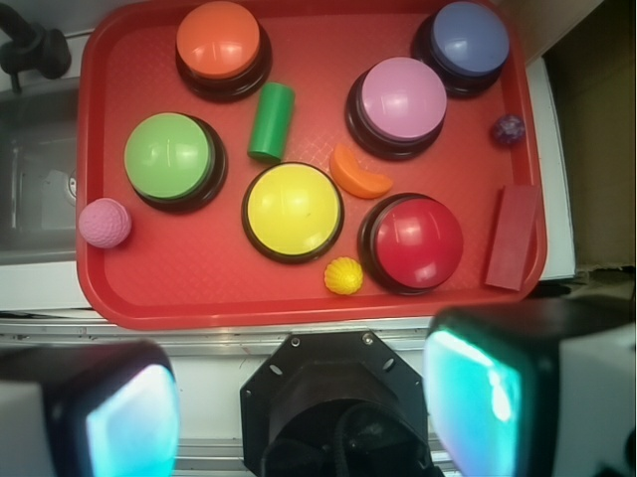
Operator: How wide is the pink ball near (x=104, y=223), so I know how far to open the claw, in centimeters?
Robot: 4.3 cm
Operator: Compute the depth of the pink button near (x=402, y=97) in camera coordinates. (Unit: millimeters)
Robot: The pink button near (x=402, y=97) sits about 258 mm away.
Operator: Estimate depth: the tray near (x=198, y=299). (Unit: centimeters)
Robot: I'd say 28.4 cm.
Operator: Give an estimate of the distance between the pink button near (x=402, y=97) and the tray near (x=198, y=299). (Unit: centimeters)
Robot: 23.9 cm or so.
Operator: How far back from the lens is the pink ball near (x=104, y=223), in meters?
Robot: Maybe 0.259 m.
